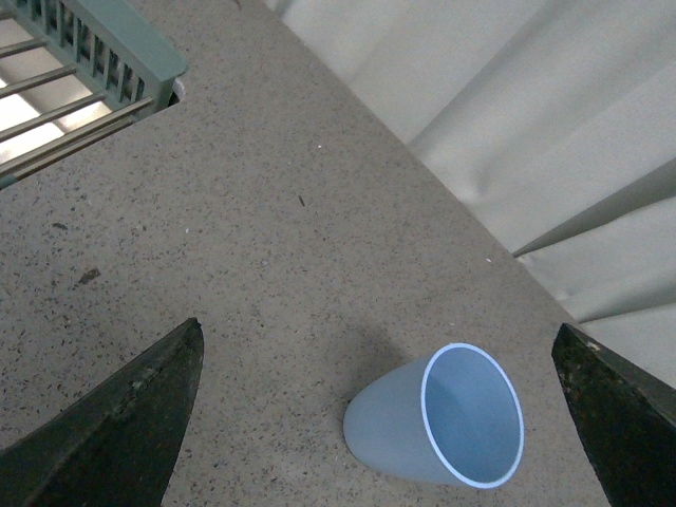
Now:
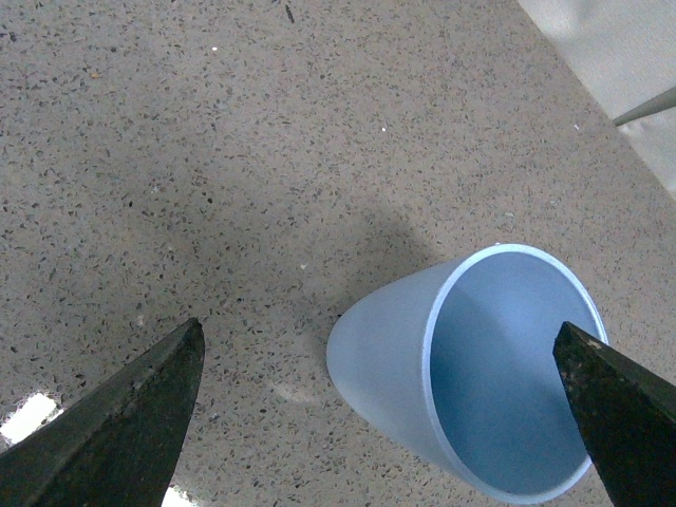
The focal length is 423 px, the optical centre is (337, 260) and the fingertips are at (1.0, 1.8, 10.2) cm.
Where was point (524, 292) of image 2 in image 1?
[469, 377]
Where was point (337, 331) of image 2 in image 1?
[350, 411]
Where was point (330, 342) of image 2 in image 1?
[345, 420]
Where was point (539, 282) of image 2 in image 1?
[479, 369]
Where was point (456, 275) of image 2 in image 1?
[431, 363]
